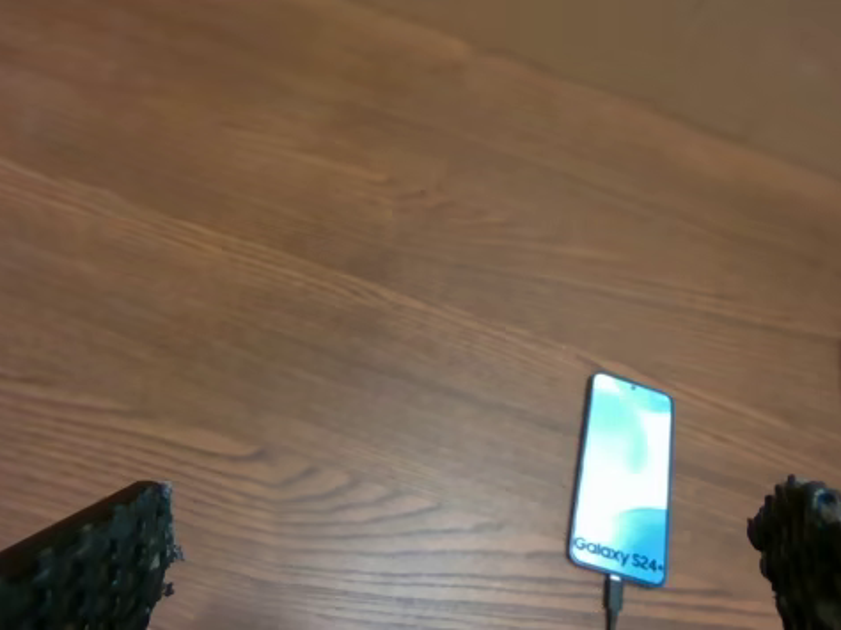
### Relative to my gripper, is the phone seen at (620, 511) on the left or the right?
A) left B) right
B) right

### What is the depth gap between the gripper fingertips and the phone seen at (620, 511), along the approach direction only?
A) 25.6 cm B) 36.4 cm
A) 25.6 cm

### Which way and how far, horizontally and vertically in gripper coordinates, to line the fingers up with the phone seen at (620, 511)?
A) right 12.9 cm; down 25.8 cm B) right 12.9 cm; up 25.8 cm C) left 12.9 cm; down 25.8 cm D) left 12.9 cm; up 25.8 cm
A) right 12.9 cm; down 25.8 cm

